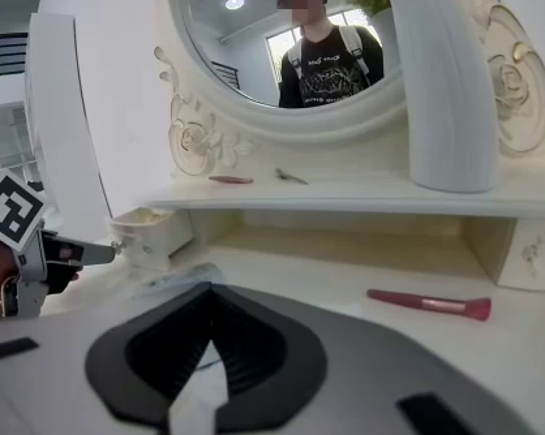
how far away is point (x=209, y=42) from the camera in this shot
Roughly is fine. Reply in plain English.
Point (x=209, y=42) is at a depth of 27 centimeters.

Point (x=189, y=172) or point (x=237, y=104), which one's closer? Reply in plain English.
Looking at point (x=237, y=104) and point (x=189, y=172), the camera sits closer to point (x=237, y=104).

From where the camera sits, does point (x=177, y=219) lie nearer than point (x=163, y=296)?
no

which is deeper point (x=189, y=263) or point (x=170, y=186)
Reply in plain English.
Of the two, point (x=189, y=263) and point (x=170, y=186), the farther is point (x=170, y=186).

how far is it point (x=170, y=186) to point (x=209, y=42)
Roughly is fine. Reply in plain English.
distance from point (x=170, y=186) to point (x=209, y=42) is roughly 32 centimeters

